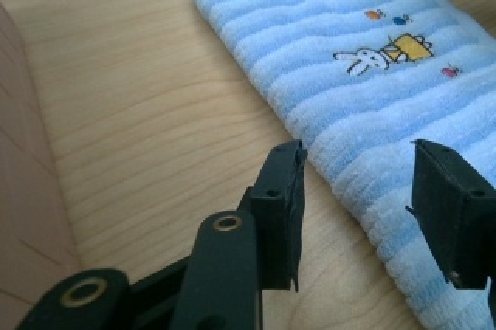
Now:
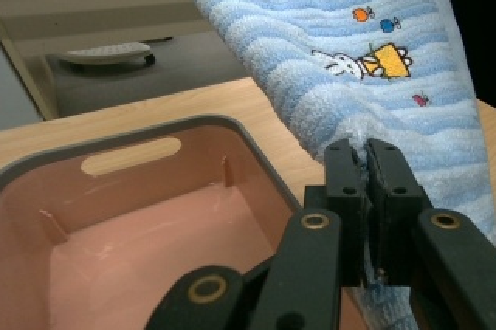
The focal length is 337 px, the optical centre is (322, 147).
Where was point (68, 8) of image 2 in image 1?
out of view
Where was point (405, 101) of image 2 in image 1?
moved
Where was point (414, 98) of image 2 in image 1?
moved
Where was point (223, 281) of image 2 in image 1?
on the gripper
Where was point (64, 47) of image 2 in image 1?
out of view
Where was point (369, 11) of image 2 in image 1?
moved
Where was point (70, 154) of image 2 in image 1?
out of view
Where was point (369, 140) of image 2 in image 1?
moved
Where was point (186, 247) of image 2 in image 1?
out of view
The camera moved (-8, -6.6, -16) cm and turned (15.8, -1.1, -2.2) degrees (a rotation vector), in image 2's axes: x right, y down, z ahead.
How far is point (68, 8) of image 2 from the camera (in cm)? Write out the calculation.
In image 1: out of view, so can't triangulate
Depth by eye ≈ 111.1 cm
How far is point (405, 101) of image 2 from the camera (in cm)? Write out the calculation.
In image 1: it moved, so can't triangulate
Depth by eye ≈ 17.1 cm
